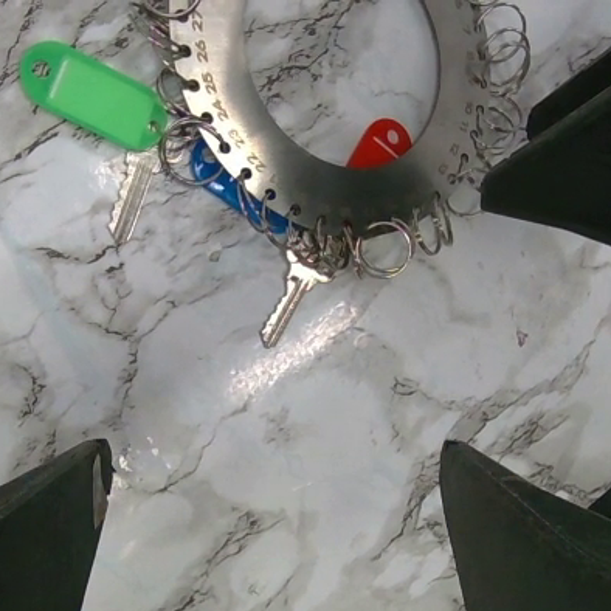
Is the blue key at 207,166 to the right or left of the gripper in the image?
Left

Does the green key at 65,81 lie to the right of the gripper in the frame?
No

